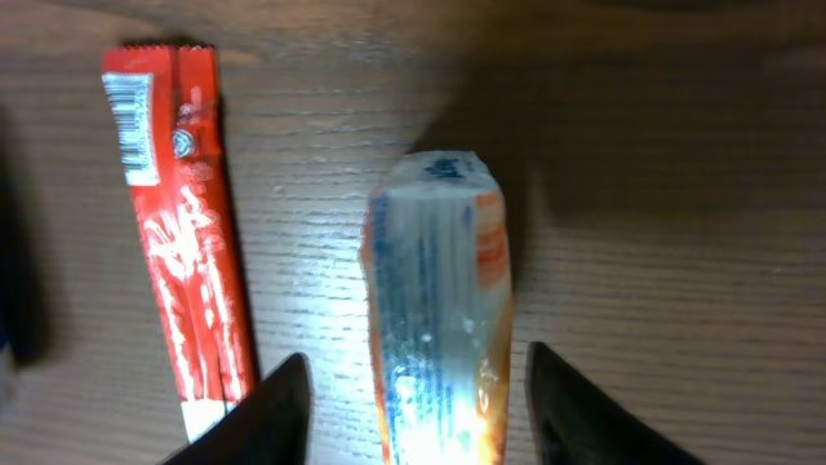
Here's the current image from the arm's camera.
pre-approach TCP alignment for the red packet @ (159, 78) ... left: 7.2 centimeters, up: 6.1 centimeters
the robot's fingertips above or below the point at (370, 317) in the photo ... below
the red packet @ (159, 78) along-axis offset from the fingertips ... 5.4 centimeters
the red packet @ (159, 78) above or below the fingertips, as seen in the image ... above
